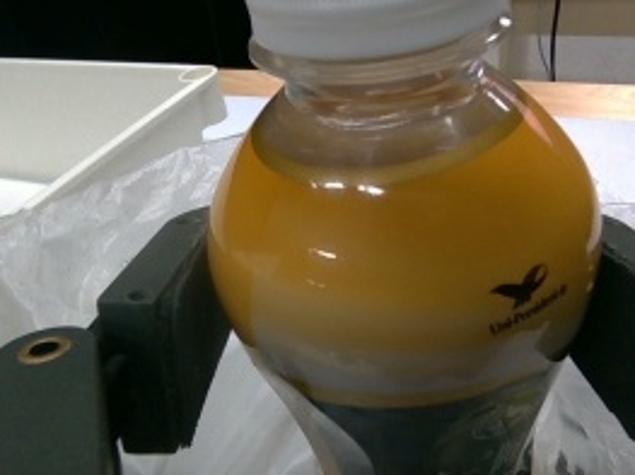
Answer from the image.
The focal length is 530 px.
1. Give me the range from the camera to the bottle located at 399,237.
Its depth is about 0.065 meters.
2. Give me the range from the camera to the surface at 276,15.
Its depth is about 0.065 meters.
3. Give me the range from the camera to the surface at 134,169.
Its depth is about 0.220 meters.
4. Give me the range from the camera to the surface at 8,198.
Its depth is about 0.361 meters.
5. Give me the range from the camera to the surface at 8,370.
Its depth is about 0.068 meters.
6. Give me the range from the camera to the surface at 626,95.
Its depth is about 0.367 meters.
